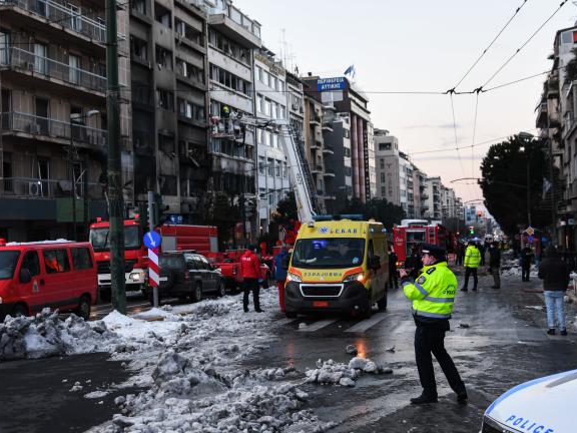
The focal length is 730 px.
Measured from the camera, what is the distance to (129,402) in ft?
26.5

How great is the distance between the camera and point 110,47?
673 inches

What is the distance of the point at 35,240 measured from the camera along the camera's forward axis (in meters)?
39.1

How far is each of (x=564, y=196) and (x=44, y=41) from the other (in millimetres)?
42699

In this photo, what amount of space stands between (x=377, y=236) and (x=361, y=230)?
1.60 metres

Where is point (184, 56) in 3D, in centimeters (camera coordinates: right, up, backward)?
(-816, 1257, -5714)

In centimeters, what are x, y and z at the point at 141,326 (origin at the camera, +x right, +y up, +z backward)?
(-315, -235, -1553)

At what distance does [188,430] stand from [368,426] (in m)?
1.79

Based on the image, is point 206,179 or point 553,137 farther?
point 553,137

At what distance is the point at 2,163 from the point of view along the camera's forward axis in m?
35.4

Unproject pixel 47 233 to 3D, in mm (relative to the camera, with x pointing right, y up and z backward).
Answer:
(-13341, -916, -39873)

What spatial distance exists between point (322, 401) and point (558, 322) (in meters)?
7.86

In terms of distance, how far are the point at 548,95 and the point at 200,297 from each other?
5407 cm

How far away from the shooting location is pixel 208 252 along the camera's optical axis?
35666 millimetres

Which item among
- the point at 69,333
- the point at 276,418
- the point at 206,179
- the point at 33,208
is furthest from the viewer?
the point at 206,179

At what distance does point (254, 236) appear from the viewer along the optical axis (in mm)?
68178

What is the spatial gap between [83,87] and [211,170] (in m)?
20.8

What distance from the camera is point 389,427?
7204mm

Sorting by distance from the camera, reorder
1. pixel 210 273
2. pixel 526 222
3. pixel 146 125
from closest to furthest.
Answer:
pixel 210 273 → pixel 146 125 → pixel 526 222

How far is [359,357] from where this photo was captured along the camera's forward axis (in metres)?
11.1

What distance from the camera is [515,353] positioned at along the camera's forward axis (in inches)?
469

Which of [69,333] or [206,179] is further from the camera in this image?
[206,179]
